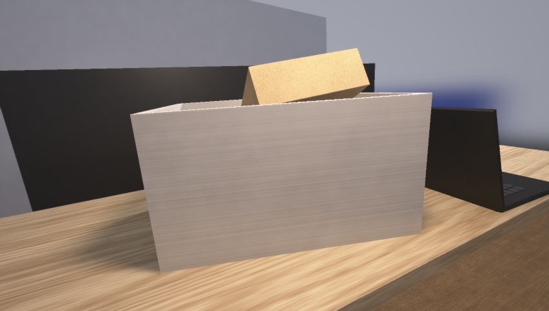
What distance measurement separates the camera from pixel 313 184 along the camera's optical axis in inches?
14.78

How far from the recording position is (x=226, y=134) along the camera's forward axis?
1.115ft

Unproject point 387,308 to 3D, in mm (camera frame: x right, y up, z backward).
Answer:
(583, -790, -1366)

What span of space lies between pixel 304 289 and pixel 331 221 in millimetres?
108

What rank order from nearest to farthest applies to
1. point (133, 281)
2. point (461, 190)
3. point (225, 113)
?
1. point (225, 113)
2. point (133, 281)
3. point (461, 190)

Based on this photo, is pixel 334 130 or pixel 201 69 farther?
pixel 201 69

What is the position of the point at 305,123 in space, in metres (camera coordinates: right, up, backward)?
(0.042, 0.043, -0.353)

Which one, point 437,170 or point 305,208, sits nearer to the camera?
point 305,208

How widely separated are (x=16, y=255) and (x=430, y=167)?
0.778 meters

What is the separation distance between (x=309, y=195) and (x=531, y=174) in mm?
632

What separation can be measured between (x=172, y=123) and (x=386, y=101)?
0.285 m

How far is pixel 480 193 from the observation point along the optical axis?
48.8 cm

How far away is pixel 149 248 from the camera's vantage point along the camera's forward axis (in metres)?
0.431

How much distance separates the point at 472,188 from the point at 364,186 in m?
0.265

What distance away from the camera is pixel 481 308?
133.4 cm

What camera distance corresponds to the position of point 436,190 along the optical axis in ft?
1.903

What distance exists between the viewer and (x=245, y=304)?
1.002 feet

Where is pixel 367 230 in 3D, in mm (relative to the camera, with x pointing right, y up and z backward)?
(143, -115, -407)

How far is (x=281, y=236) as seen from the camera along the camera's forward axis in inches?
15.21

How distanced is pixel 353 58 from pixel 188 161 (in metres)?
0.319

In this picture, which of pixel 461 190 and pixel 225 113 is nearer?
pixel 225 113

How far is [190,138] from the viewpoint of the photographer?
0.334 m

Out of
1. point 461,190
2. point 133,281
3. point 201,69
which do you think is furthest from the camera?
point 201,69
